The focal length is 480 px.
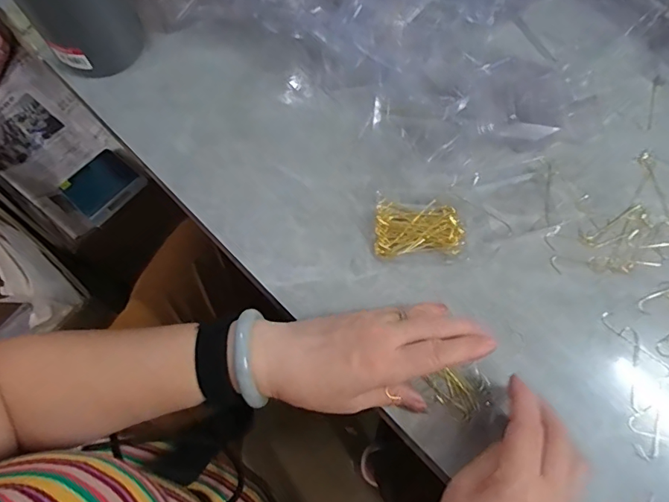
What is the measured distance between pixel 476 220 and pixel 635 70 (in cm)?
23.0

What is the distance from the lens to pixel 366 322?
33.6 centimetres

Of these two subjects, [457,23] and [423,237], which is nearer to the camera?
[423,237]

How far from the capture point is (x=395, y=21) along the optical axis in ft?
1.377

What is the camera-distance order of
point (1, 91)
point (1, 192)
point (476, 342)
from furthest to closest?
point (1, 91) > point (1, 192) > point (476, 342)

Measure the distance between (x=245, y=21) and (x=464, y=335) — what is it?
13.41 inches

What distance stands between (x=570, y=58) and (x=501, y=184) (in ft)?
0.514

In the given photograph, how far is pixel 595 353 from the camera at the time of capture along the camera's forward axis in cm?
36.5

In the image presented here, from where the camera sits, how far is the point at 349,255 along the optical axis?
0.389 metres

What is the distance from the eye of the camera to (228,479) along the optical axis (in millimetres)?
429

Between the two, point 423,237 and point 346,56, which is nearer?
point 423,237

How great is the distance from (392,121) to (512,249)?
0.503 feet

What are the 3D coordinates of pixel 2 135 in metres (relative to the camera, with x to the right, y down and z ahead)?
(-0.585, -0.203, 0.838)

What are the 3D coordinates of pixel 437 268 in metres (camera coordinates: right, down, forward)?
(0.084, 0.014, 0.388)

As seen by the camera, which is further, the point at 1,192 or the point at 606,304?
the point at 1,192

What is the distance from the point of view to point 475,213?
1.305ft

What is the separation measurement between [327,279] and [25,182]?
68.8cm

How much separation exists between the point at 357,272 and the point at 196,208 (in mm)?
144

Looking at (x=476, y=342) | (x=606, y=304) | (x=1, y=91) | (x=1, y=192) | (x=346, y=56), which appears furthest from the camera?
(x=1, y=91)

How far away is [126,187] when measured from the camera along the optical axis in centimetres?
76.2

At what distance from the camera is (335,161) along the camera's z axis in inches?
16.34

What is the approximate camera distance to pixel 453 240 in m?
0.377

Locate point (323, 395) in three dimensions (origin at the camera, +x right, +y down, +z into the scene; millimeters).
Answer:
(-7, 96, 315)
